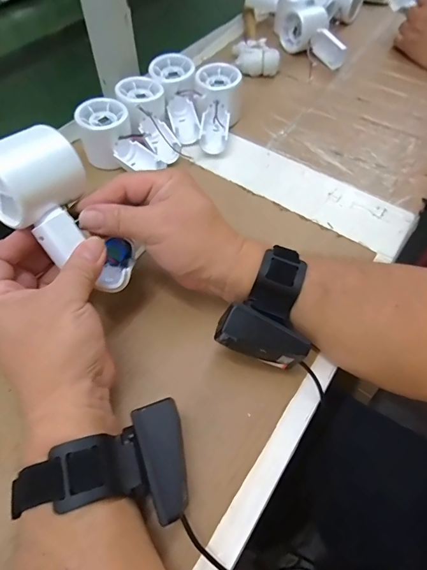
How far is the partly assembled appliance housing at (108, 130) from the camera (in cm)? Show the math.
Edge pixels: (89, 99), (137, 171)
Actual span: about 9.9 cm
Span in pixels = sqrt((137 - 89)^2 + (171 - 99)^2) = 87 px
Focal length: about 370 px
Distance = focal length * actual span / span in pixels = 370 * 9.9 / 87 = 42.1 cm
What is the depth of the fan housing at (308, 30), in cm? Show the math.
Edge pixels: (286, 9), (338, 68)
Actual span: about 12.6 cm
Span in pixels = sqrt((338 - 286)^2 + (68 - 9)^2) = 79 px
Distance = focal length * actual span / span in pixels = 370 * 12.6 / 79 = 59.0 cm
